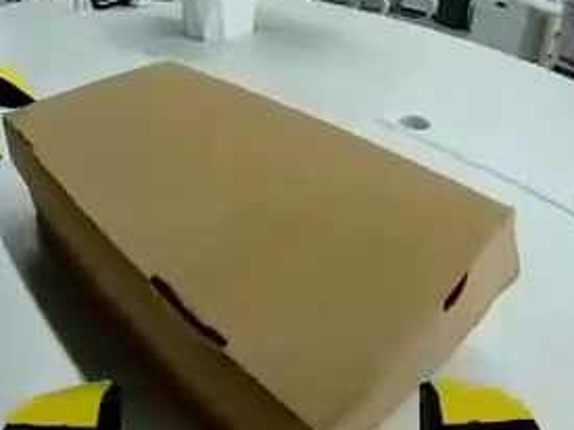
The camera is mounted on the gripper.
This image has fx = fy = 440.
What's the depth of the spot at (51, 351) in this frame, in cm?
Depth: 22.2 cm.

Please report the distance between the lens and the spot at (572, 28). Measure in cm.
About 222.4 cm from the camera.

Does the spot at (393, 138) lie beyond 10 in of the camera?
Yes.

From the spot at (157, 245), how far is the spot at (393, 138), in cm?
~35.4 cm

